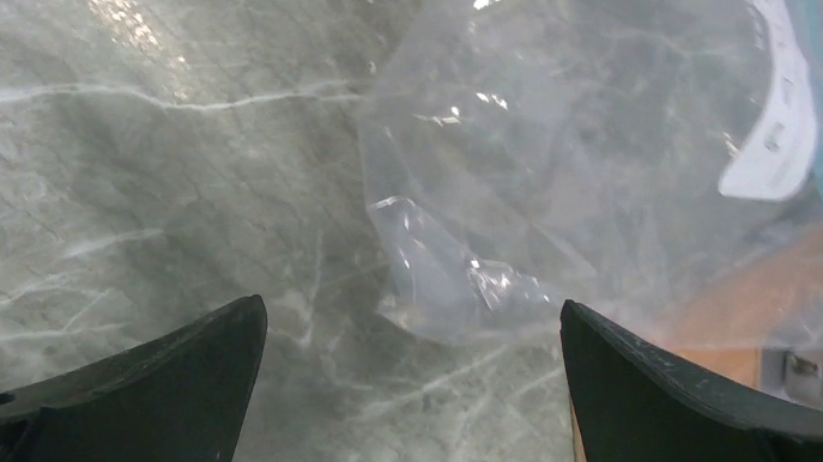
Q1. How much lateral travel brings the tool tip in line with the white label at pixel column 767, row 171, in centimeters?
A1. It comes to 22.8 centimeters right.

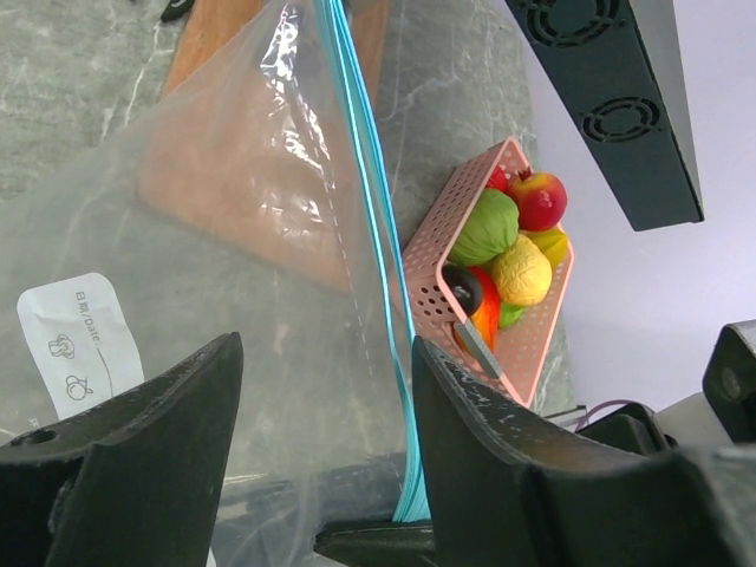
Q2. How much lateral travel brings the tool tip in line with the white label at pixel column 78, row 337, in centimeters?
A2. It comes to 17.3 centimeters left.

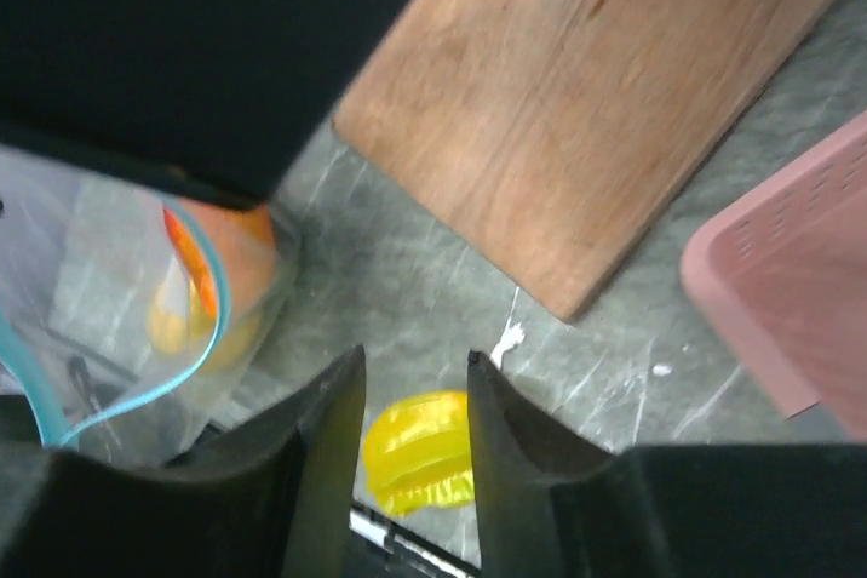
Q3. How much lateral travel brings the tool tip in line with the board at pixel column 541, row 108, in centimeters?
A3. It comes to 6.4 centimeters right.

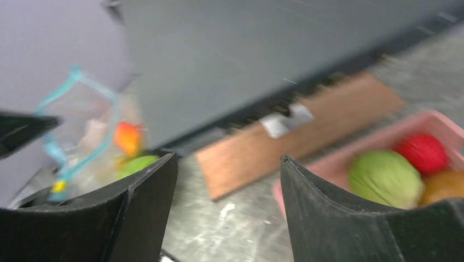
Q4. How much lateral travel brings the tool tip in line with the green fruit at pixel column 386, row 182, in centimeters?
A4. It comes to 21.9 centimeters right.

